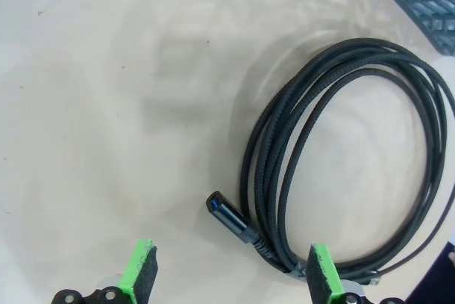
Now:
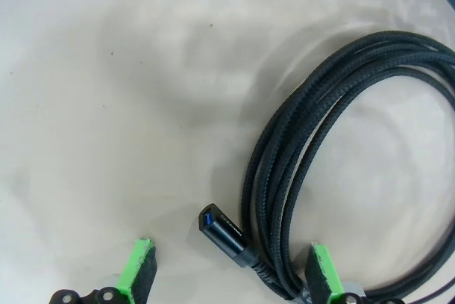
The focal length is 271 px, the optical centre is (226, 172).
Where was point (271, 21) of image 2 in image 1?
[254, 35]
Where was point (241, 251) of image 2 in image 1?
[244, 228]
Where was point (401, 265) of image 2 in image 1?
[381, 237]
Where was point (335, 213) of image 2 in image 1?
[317, 193]
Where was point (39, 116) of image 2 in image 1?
[49, 125]
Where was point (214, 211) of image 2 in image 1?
[220, 197]
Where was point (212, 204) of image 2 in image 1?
[217, 191]
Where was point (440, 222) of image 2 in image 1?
[410, 196]
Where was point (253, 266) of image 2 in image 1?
[254, 242]
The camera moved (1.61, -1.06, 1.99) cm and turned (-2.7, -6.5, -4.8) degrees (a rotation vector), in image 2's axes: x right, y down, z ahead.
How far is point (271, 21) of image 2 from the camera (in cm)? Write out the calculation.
Same point in image 1: (254, 35)
Lens distortion: too large to triangulate
Estimated depth ≈ 10.3 cm
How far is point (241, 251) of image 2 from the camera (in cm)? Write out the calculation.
Same point in image 1: (244, 228)
Lens distortion: small
With the camera's turn undone = (244, 228) rotated by (2.7, 6.5, 4.8) degrees = (271, 218)
Shift in y = 218 − 251 = -33 px
Pixels from centre = 218 − 172 = 46 px
Depth = (focal length × move down − pixels from centre × move ahead) ÷ shift = (271 × (-1.06) − 46 × 1.99) ÷ (-33) = (-287.26 − 91.54) ÷ (-33) = -378.8 ÷ (-33) = 11.5 cm
